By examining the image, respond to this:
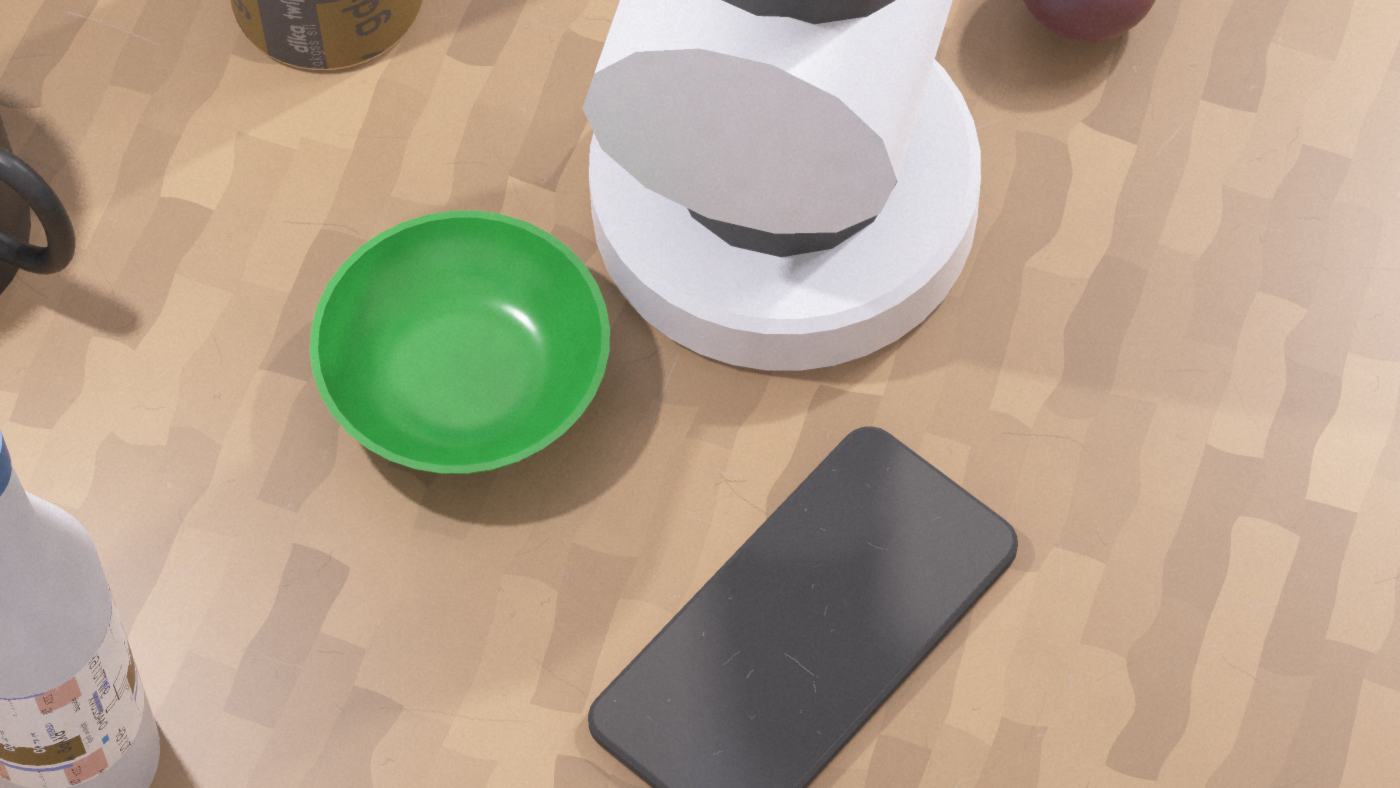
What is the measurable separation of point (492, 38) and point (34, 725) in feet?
1.184

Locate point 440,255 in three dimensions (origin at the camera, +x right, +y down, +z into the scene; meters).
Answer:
(-0.094, -0.050, 1.443)

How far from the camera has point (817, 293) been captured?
1.410m

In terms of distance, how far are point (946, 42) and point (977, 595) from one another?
234 mm

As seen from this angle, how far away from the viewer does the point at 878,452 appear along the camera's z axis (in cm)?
141.0

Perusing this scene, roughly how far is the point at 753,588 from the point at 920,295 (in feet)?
0.408

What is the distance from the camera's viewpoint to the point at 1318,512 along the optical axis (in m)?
1.405

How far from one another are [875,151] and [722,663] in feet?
0.633

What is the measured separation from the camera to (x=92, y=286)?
1457 mm

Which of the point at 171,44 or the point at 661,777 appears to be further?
the point at 171,44

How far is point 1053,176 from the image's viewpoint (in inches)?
57.97

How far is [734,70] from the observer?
1283 millimetres

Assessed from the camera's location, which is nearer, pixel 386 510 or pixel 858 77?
pixel 858 77

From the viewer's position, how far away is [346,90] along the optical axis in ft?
4.906

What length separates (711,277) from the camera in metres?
1.414

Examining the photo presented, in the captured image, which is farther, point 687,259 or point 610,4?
point 610,4

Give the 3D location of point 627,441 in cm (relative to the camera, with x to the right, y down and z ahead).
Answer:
(-2.6, 1.7, 142.3)
